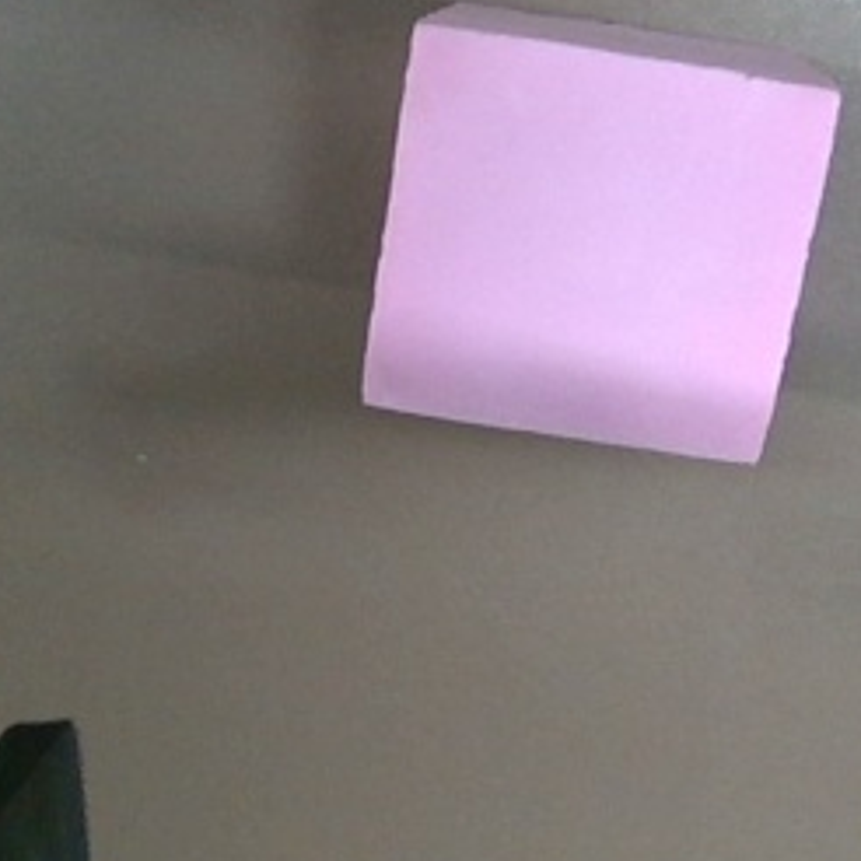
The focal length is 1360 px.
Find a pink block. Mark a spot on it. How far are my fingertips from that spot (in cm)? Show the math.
Where the fingertips would meet: at (486, 733), depth ≈ 16.4 cm
Pink block: at (603, 201), depth ≈ 20.0 cm
Ahead = object depth - fingertip depth = 20.0 - 16.4 = 3.6 cm
Right of the fingertips ≈ 1.5 cm
Down from the fingertips ≈ -6.5 cm
Total distance = √(ahead² + right² + down²) = √(3.6² + 1.5² + (-6.5)²) = 7.6 cm
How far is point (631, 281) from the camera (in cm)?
20.3
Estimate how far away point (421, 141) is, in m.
0.199
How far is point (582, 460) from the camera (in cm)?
27.2
